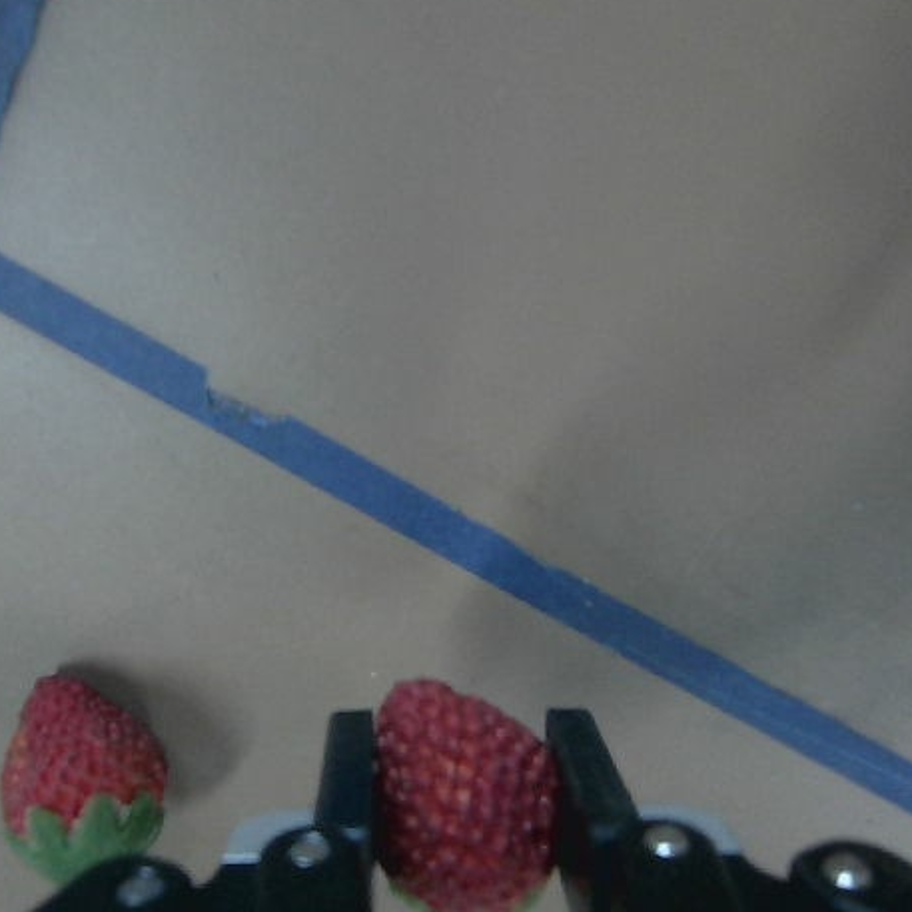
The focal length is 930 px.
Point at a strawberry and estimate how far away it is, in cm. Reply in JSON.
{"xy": [469, 781], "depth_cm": 12.8}
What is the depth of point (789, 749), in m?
0.184
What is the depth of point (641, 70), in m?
0.146
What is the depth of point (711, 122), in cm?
14.8
